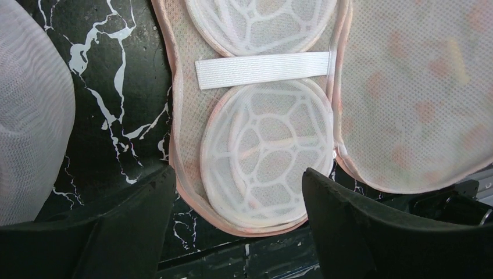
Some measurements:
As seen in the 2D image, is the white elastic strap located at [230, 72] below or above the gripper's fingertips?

Above

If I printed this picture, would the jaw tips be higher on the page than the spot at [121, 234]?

Yes

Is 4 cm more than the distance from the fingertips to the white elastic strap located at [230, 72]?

No

